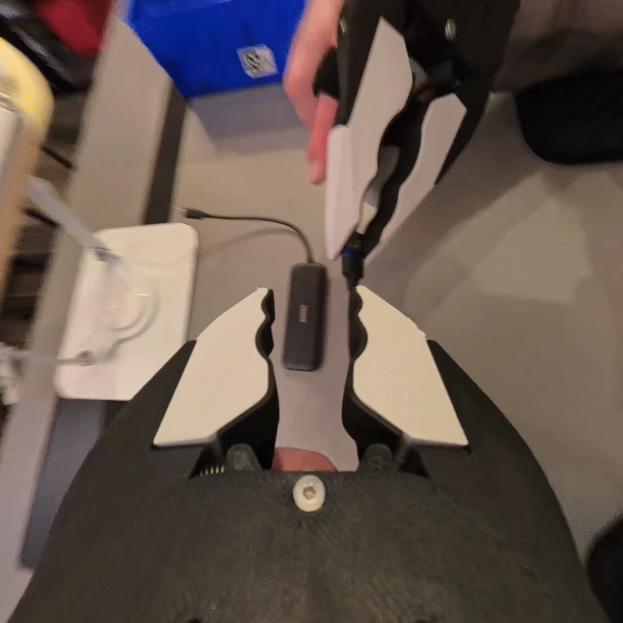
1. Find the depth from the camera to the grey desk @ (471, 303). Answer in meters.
About 0.269 m
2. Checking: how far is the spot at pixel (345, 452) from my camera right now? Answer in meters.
About 0.254 m
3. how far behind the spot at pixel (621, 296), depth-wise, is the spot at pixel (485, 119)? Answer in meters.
About 0.070 m
